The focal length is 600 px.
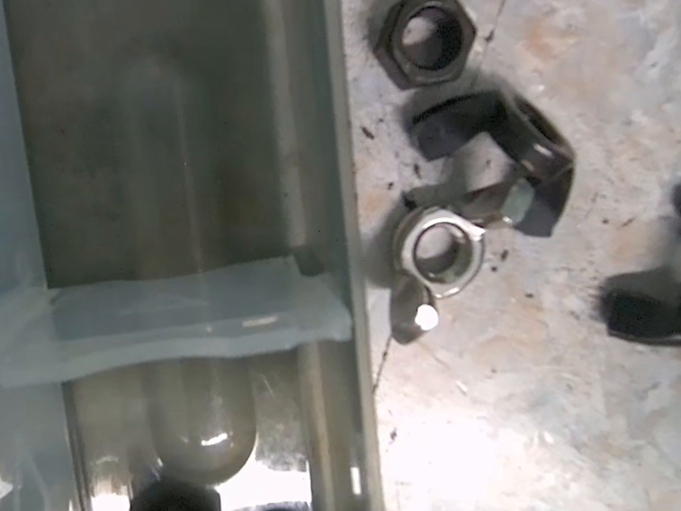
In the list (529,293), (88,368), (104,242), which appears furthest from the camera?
(529,293)

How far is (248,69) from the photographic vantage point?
0.440ft

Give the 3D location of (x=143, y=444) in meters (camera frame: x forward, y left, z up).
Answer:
(0.143, 0.049, -0.043)

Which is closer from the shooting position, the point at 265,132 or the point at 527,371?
the point at 265,132

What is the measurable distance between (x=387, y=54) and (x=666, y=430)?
11.2 centimetres

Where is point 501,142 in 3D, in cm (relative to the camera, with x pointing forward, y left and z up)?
(13.4, -3.1, 2.2)

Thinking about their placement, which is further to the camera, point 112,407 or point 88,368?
point 112,407

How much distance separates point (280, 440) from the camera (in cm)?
15.1

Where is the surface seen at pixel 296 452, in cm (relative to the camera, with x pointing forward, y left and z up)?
(15.2, 1.2, -4.5)

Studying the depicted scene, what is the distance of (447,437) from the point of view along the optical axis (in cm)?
16.0

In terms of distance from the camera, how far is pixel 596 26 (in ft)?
0.492

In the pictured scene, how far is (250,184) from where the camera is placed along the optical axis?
0.138 m

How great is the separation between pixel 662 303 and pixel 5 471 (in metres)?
0.142

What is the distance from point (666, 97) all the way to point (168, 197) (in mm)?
116

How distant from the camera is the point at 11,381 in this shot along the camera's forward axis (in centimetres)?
8.1

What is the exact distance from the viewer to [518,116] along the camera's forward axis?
0.432ft

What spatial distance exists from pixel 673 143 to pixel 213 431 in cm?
12.5

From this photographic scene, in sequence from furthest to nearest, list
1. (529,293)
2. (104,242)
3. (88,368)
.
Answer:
(529,293) > (104,242) > (88,368)

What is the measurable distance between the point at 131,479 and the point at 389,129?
0.100 metres

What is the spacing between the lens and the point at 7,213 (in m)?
0.110

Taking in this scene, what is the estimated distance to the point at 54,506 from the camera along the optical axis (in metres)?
0.121

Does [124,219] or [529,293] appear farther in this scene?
[529,293]
